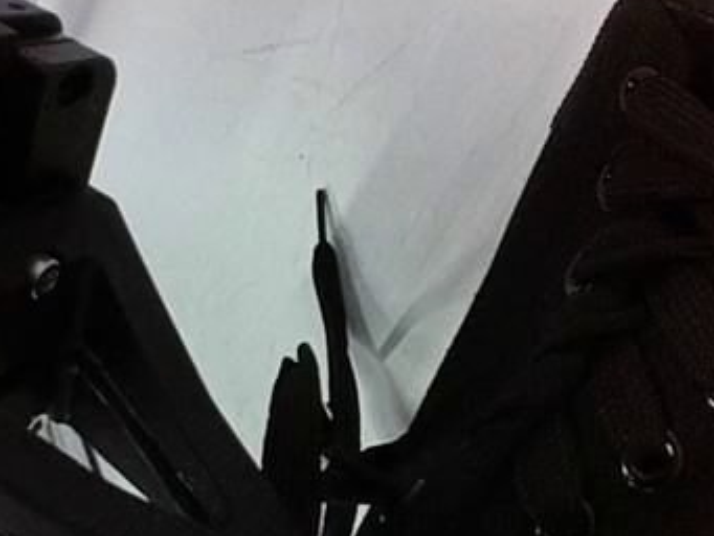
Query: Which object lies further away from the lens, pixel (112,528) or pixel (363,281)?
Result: Pixel (363,281)
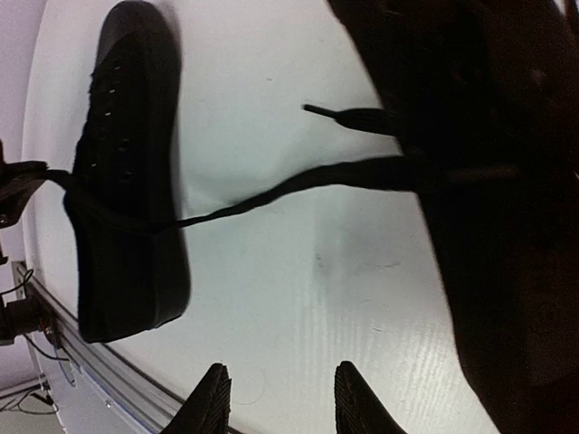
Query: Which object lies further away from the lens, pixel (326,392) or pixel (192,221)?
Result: Pixel (192,221)
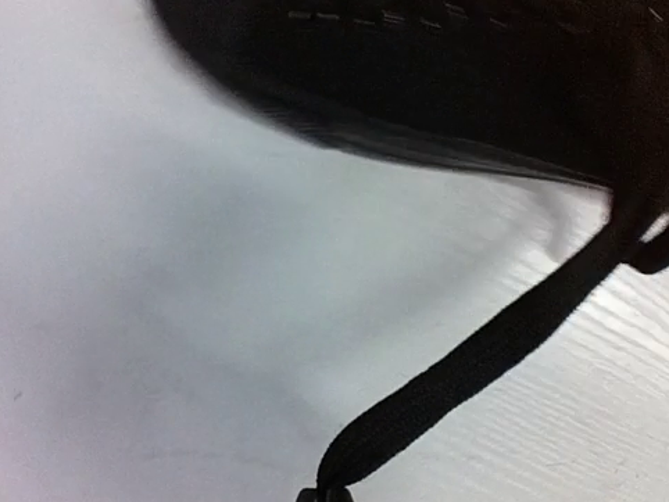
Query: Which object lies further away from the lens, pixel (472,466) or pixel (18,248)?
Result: Pixel (18,248)
